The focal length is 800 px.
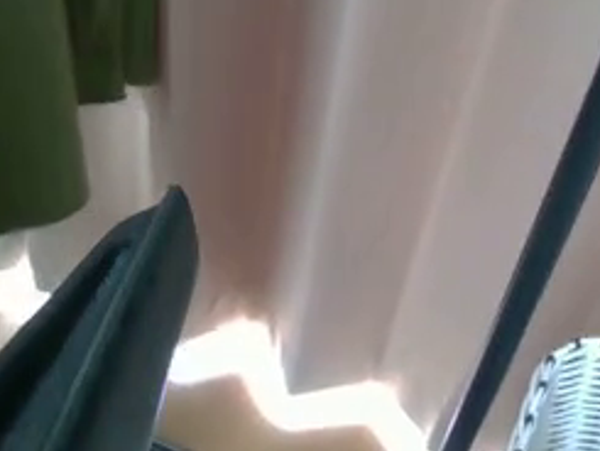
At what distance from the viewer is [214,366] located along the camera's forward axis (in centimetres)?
104.1

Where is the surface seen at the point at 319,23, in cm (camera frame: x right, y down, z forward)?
(2.1, -17.8, 71.9)

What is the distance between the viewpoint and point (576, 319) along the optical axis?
0.80 m

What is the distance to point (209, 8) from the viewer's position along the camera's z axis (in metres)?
0.75

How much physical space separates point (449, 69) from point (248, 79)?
203 millimetres

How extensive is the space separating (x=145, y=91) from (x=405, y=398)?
1.527ft

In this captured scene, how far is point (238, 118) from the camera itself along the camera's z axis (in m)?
0.82

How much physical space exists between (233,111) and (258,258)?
198 millimetres

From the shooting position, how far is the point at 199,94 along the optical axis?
82.7cm

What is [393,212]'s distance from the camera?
0.81 m

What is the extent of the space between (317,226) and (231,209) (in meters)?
0.11

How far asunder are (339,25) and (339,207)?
200 millimetres

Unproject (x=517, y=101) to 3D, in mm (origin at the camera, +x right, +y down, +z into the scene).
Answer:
(192, -108, 682)

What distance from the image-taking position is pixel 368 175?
2.602 feet

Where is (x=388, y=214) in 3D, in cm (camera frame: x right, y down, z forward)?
(9.3, -1.1, 81.3)

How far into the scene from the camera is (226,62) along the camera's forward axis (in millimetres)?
786

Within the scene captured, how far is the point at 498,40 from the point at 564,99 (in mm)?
77

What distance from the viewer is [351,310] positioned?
36.24 inches
